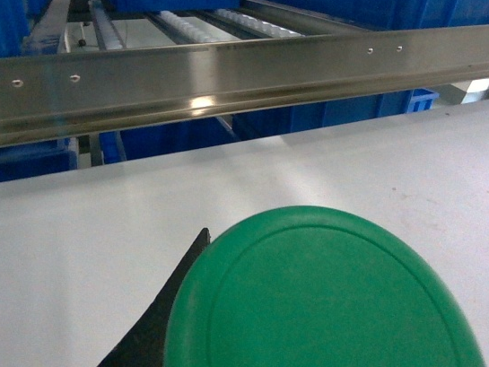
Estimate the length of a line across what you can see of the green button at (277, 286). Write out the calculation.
True span ≈ 5.5 cm
Opposite edges: (179, 286), (445, 286)
Apparent span = 445 − 179 = 266 px
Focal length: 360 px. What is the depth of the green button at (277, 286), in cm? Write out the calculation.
Depth = focal length × true span ÷ apparent span = 360 × 5.5 ÷ 266 = 7.4 cm
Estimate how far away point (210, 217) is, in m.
0.451
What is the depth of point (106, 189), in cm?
47.6
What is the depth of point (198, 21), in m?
0.926
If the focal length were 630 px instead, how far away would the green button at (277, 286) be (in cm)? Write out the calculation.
Depth = focal length × true span ÷ apparent span = 630 × 5.5 ÷ 266 = 13.0 cm
